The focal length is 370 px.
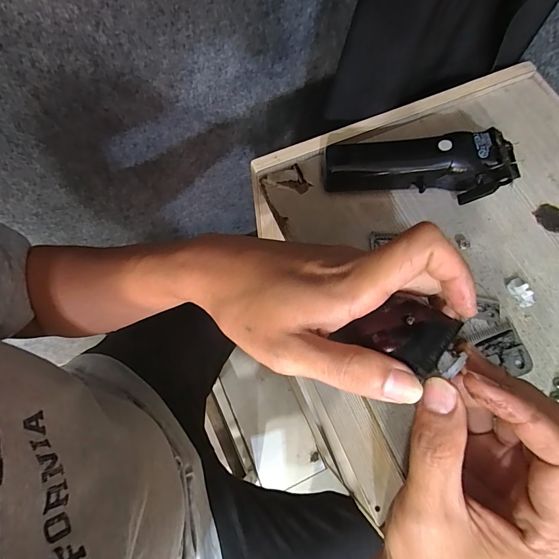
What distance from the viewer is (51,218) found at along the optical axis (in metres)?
0.55

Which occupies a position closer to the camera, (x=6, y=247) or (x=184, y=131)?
(x=6, y=247)

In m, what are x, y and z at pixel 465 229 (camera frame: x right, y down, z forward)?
(0.159, -0.042, 0.312)

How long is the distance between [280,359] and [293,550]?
468 mm

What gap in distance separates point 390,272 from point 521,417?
8.4 centimetres

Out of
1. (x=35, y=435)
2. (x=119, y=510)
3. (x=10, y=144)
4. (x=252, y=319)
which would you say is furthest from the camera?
(x=10, y=144)

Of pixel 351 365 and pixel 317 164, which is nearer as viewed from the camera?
pixel 351 365

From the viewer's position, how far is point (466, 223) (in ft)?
1.03

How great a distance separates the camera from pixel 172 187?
607mm

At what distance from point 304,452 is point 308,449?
0.045ft

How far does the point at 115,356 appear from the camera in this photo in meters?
0.58

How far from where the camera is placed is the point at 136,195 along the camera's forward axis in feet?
1.92

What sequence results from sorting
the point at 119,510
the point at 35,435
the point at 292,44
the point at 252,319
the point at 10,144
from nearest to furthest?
the point at 252,319
the point at 35,435
the point at 119,510
the point at 10,144
the point at 292,44

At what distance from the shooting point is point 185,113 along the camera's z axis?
1.607 ft

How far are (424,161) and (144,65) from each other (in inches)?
12.81

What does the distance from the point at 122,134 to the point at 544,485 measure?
527 mm

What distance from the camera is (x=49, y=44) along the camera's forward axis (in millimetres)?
349

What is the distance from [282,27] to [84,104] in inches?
9.82

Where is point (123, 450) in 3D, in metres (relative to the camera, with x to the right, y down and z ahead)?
(-0.155, 0.169, 0.361)

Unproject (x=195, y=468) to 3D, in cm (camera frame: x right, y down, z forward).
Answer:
(-11.6, 25.9, 50.1)

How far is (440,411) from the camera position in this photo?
0.17 metres

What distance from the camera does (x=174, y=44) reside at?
401mm
